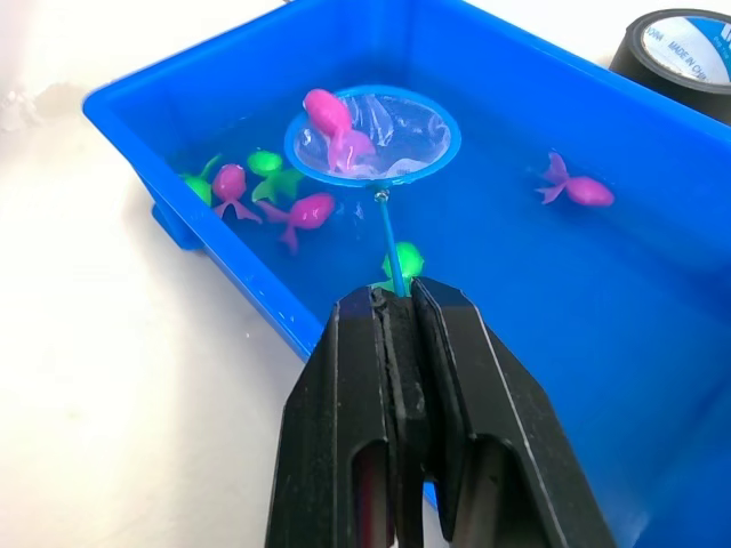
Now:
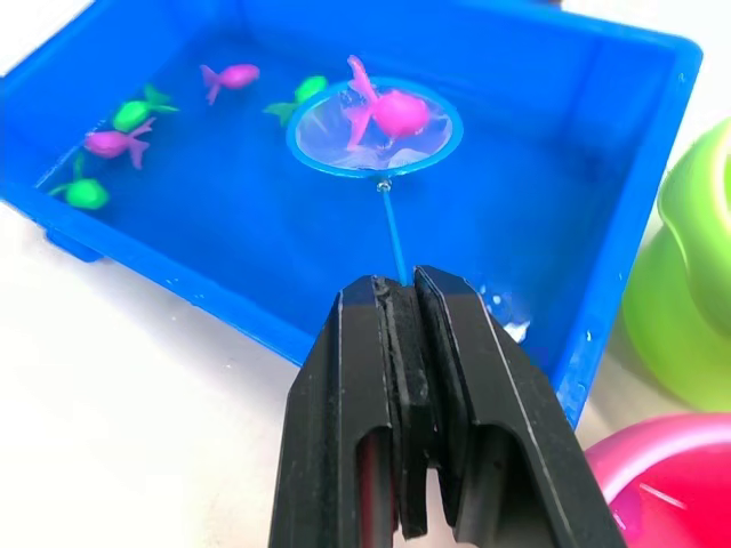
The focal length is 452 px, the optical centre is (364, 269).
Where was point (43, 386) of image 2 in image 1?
[102, 357]
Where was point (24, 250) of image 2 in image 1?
[129, 217]
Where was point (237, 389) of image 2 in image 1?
hidden
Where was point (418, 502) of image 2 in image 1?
on the gripper
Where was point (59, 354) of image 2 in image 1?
[127, 330]
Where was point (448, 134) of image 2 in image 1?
moved
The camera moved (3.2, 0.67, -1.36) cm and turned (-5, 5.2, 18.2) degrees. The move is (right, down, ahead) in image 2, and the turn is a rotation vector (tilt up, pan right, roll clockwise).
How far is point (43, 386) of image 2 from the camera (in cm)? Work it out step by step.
In image 1: (102, 357)
Lens distortion: small
With the camera's turn undone = (102, 357) rotated by (5, -5.2, -18.2) degrees = (88, 407)
Parallax in x = 88 - 43 = 45 px
Pixels from centre = 88 - 364 = -276 px
Depth = (focal length * move right - pixels from centre * move ahead) / parallax = (452 * 3.2 - (-276) * (-1.36)) / 45 = (1446.4 - 375.36) / 45 = 1071.04 / 45 = 23.8 cm
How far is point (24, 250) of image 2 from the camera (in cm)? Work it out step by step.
In image 1: (129, 217)
Lens distortion: small
With the camera's turn undone = (129, 217) rotated by (5, -5.2, -18.2) degrees = (62, 261)
Parallax in x = 62 - 24 = 38 px
Pixels from centre = 62 - 364 = -302 px
Depth = (focal length * move right - pixels from centre * move ahead) / parallax = (452 * 3.2 - (-302) * (-1.36)) / 38 = (1446.4 - 410.72) / 38 = 1035.68 / 38 = 27.3 cm
